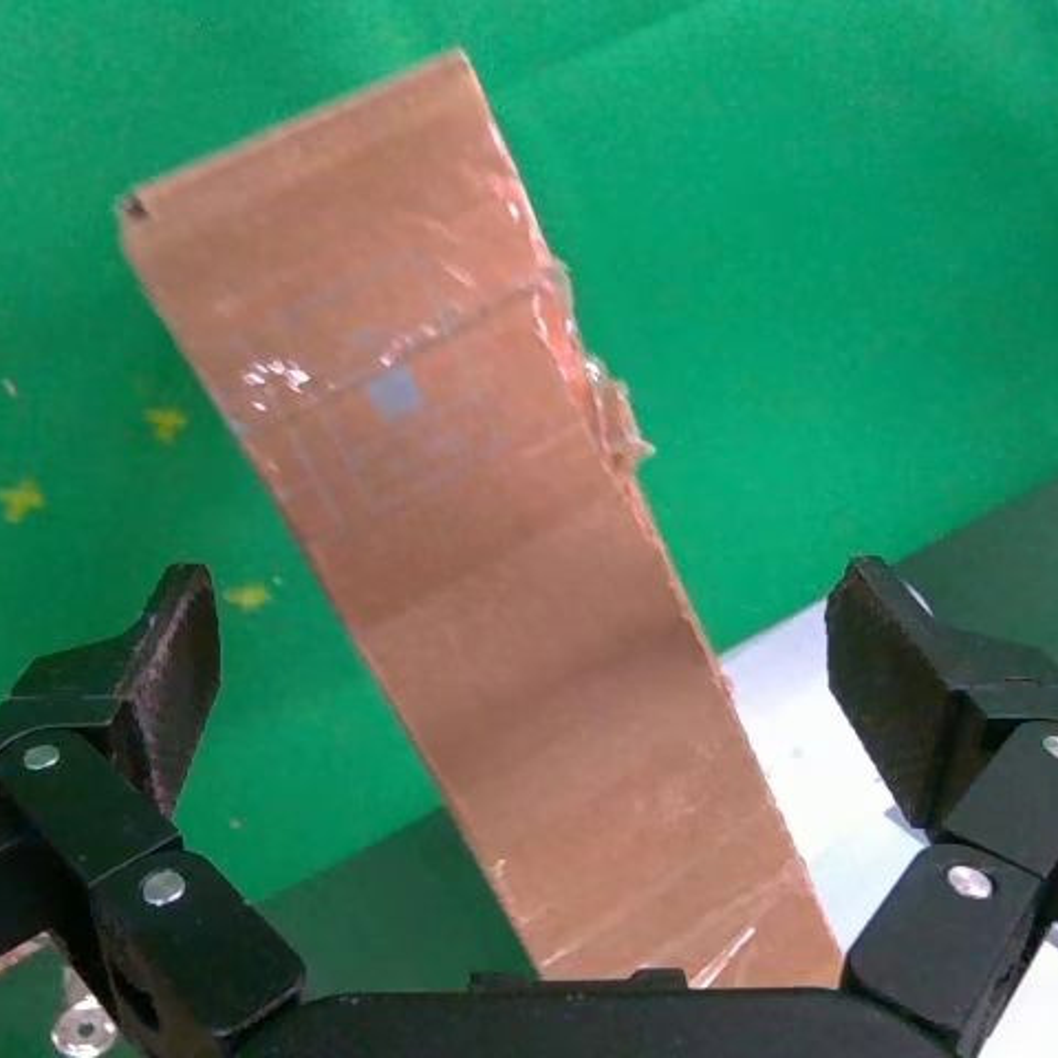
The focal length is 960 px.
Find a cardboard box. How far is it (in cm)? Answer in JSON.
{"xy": [338, 252], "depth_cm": 12.7}
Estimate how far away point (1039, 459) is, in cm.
45.3
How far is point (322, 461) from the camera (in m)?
0.133
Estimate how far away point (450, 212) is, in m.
0.130
